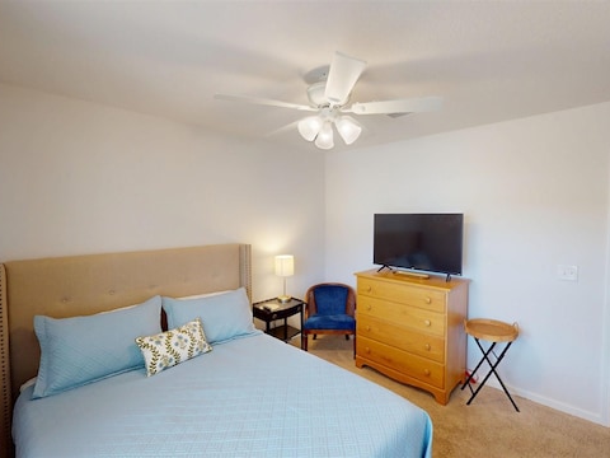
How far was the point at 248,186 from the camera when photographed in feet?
10.8

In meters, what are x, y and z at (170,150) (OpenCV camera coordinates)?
(-1.15, -0.68, 2.76)

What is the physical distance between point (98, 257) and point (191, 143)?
3.96 ft

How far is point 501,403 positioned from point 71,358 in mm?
3143

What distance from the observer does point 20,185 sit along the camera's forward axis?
2.14 metres

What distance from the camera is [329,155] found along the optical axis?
13.2 ft

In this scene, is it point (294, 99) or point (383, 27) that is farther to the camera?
point (294, 99)

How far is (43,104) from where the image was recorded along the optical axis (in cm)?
220

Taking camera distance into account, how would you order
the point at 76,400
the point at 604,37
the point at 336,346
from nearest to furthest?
the point at 604,37
the point at 76,400
the point at 336,346

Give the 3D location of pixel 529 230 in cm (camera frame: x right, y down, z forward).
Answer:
(193, 2, 247)

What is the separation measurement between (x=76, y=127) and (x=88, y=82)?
0.46 metres

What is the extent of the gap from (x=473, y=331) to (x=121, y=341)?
2643mm

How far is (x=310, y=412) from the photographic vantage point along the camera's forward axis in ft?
5.12

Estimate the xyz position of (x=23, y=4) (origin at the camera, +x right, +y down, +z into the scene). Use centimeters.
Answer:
(-109, -88, 129)

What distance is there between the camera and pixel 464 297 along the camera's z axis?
2.77 meters

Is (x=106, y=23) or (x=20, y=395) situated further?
(x=20, y=395)

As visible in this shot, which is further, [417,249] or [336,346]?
[336,346]

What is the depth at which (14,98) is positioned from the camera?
211 cm

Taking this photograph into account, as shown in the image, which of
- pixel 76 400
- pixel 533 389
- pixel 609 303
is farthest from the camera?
pixel 533 389

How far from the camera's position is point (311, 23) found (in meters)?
1.30

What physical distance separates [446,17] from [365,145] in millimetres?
2358

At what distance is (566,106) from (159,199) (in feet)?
10.9

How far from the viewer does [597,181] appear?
7.02 ft
